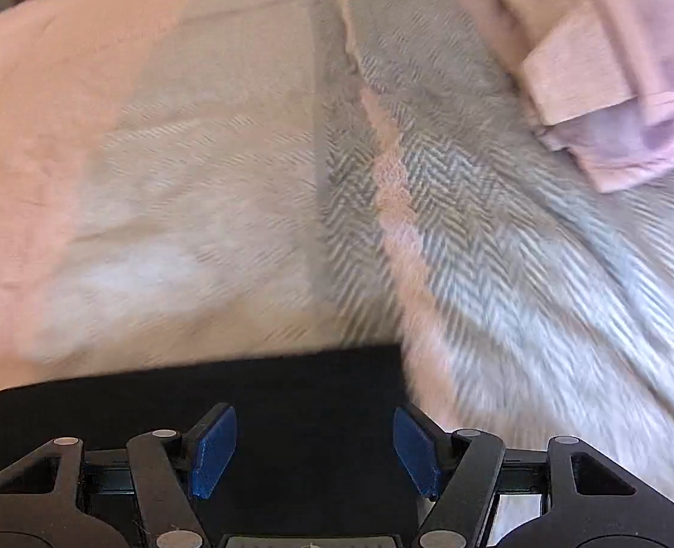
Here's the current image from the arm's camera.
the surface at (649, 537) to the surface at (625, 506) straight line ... 0.9 cm
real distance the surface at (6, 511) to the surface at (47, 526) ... 1.0 cm
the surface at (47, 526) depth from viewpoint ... 4.9 cm
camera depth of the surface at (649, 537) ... 4.7 cm
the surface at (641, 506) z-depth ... 5.6 cm
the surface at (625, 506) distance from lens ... 5.7 cm
